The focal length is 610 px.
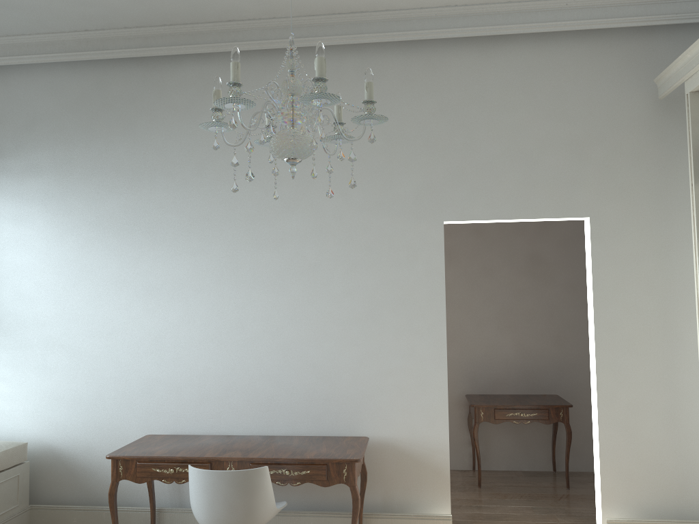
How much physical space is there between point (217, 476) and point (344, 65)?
2.66m

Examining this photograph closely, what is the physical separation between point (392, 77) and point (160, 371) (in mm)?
2477

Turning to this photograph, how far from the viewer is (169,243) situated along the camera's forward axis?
407 cm

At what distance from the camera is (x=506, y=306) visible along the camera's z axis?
538 centimetres

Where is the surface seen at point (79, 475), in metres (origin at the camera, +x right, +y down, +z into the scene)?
(-1.80, 1.43, 4.04)

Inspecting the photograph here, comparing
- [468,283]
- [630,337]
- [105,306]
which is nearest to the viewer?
[630,337]

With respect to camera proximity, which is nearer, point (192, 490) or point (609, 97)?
point (192, 490)

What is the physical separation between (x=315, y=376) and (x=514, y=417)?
6.02 feet

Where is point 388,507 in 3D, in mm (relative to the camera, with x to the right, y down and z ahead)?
(242, 1546, 3804)

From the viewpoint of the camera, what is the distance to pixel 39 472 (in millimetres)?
4068

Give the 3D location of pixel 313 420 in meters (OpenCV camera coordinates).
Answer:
(-0.23, 1.02, 3.89)

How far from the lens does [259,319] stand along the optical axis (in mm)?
3969

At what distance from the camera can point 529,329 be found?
5.35m

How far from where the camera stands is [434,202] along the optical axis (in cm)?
389

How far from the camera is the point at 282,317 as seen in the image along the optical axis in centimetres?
395

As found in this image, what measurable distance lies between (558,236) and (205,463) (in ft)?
11.8

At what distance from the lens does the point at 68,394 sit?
4.08 meters

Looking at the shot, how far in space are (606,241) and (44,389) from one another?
381 centimetres

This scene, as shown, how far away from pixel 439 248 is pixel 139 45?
2.42m

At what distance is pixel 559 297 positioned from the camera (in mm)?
5336

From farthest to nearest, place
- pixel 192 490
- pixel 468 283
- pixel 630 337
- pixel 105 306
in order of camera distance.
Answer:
pixel 468 283 → pixel 105 306 → pixel 630 337 → pixel 192 490

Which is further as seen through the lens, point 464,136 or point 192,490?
point 464,136

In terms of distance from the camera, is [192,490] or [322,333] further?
[322,333]
